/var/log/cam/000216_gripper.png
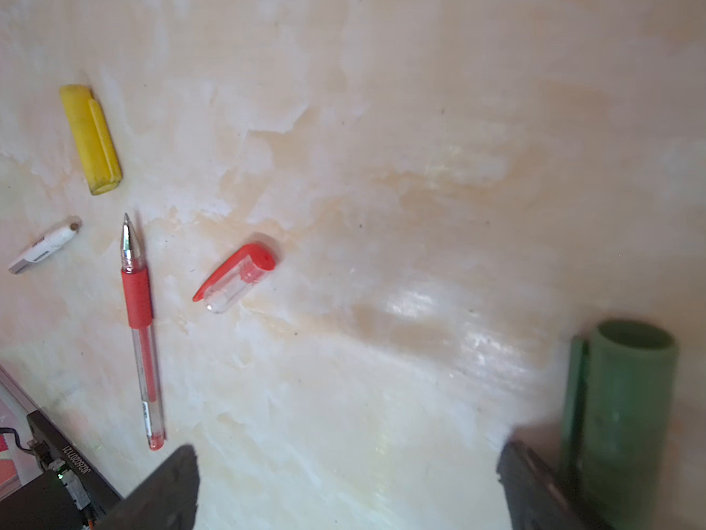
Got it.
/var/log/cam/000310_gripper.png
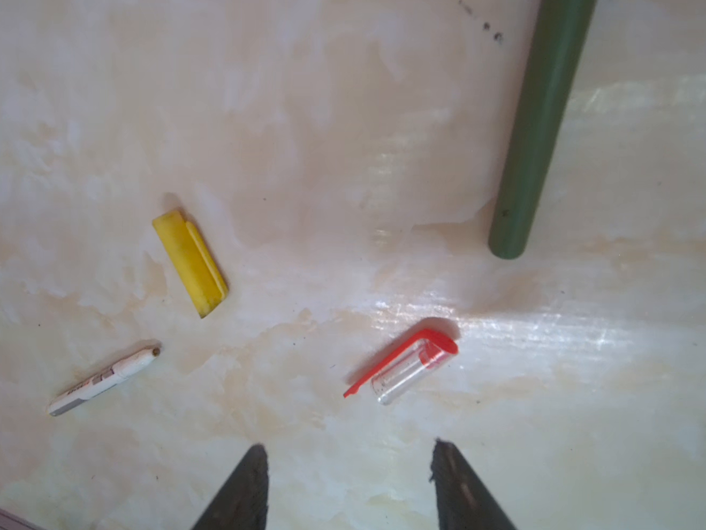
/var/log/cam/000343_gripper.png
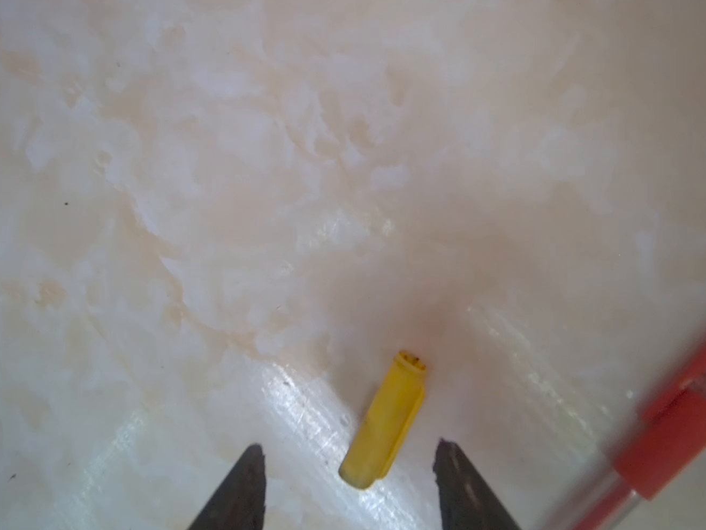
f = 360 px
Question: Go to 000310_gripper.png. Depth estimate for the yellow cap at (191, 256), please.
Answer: 5.7 inches.

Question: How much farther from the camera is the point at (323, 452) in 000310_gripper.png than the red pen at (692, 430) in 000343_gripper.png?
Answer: 2.8 inches.

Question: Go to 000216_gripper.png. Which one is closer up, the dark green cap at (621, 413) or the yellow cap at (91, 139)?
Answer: The dark green cap.

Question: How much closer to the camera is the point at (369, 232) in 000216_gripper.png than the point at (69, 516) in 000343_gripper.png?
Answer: 2.0 inches.

